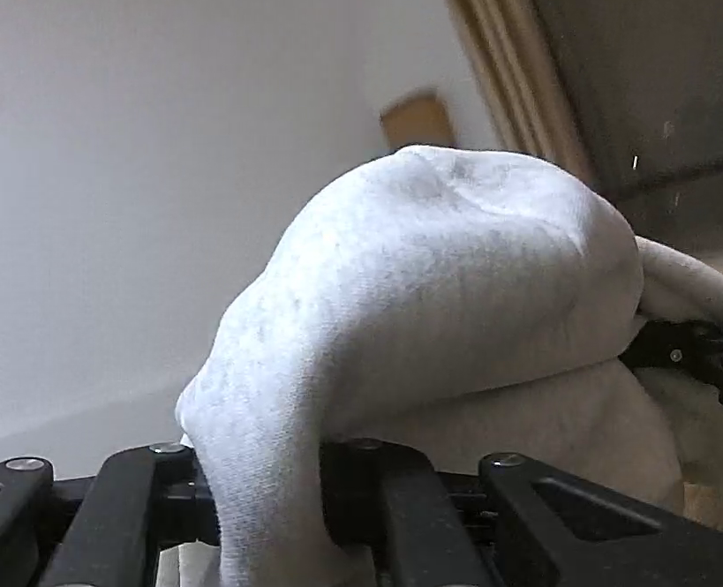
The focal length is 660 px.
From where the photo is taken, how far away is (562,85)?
6.103 feet

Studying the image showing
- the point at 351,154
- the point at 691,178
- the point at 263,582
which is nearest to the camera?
the point at 263,582

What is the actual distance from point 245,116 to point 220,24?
1.249ft

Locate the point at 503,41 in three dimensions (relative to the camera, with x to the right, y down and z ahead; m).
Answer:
(0.442, -0.742, 1.843)

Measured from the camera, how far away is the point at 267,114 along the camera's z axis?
2.320 metres

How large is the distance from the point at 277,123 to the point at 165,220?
57.1 cm

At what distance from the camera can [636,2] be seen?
170.4 cm

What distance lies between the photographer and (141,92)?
208.9 centimetres

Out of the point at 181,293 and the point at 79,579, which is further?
the point at 181,293

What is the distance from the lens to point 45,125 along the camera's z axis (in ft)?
6.265

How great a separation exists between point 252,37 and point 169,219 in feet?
2.610

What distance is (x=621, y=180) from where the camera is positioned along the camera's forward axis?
1943 millimetres

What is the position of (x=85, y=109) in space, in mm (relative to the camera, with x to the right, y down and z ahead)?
(-905, -606, 1984)

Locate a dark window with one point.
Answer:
(693,39)

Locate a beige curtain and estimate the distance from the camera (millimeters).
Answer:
(471, 4), 1902 millimeters

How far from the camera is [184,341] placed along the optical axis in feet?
6.797

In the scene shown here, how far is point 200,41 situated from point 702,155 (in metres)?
1.746

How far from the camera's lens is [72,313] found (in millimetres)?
1898

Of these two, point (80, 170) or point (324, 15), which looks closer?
point (80, 170)

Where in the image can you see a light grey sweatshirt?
[428, 286]
